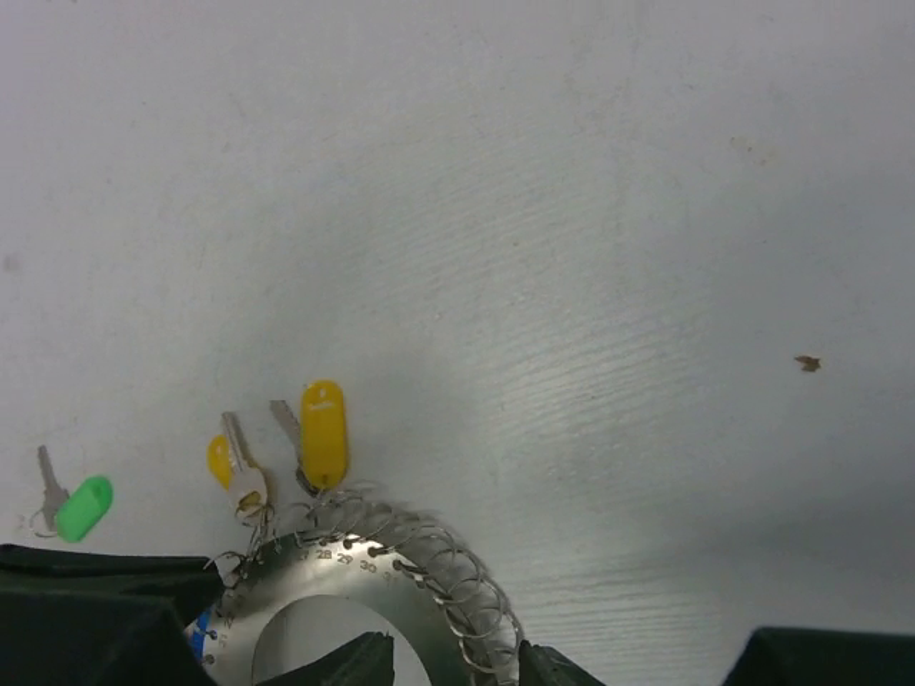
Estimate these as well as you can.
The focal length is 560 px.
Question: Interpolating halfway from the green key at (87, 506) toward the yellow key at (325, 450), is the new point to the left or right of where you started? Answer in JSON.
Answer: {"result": "right"}

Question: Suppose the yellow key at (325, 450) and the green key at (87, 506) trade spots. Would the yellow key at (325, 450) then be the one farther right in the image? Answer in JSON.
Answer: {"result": "no"}

